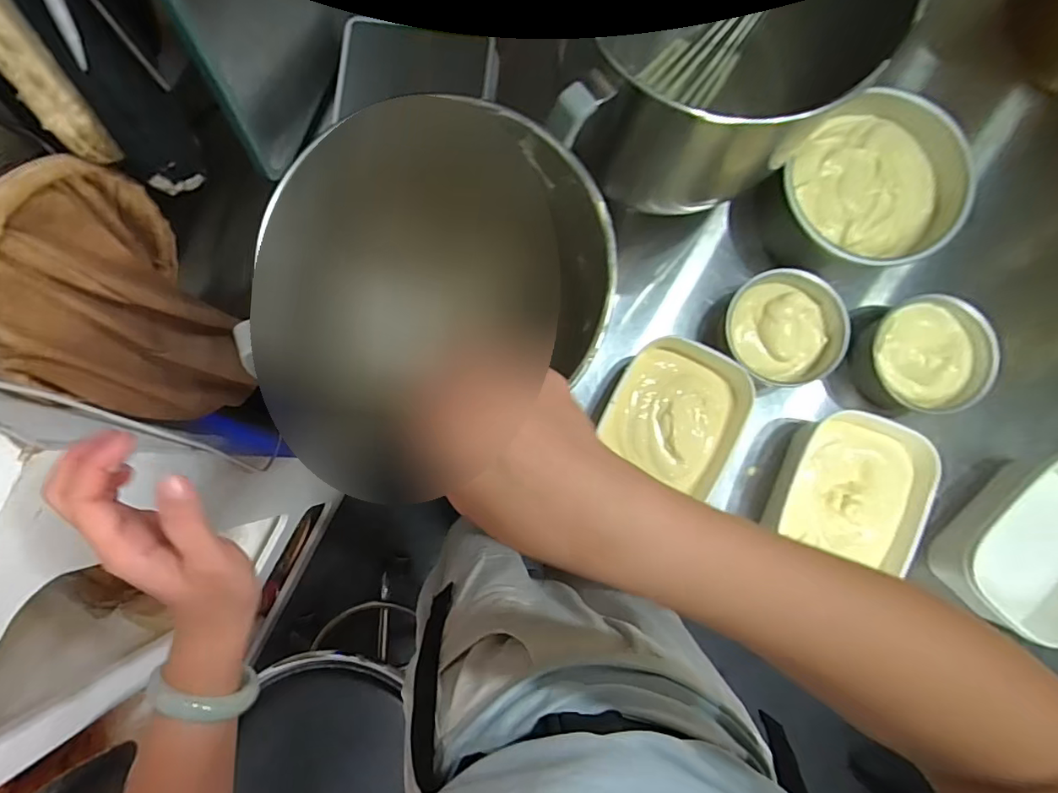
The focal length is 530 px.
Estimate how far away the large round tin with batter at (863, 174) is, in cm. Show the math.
Edges: (754, 194), (974, 194)
Real span ≈ 21.6 cm
Span in pixels = 974 - 754 = 220 px
Distance from the camera = focal length * real span / span in pixels = 530 * 21.6 / 220 = 52.0 cm
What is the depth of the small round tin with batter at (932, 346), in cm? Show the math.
Edges: (845, 360), (1000, 359)
Real span ≈ 14.8 cm
Span in pixels = sqrt((1000 - 845)^2 + (360 - 359)^2) = 155 px
Distance from the camera = focal length * real span / span in pixels = 530 * 14.8 / 155 = 50.6 cm
